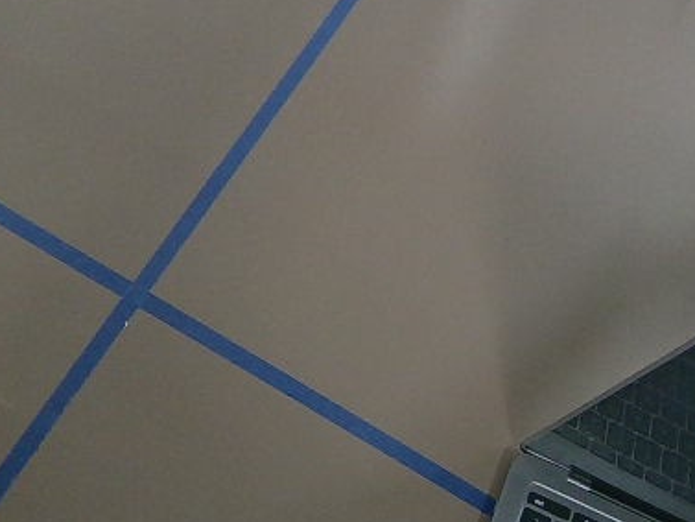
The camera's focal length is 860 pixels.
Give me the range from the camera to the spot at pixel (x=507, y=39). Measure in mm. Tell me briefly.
Looks like 571 mm.

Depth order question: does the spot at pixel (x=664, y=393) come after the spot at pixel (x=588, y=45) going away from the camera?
no

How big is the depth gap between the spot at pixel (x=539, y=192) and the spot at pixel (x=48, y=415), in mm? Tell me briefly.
That's about 86 mm.

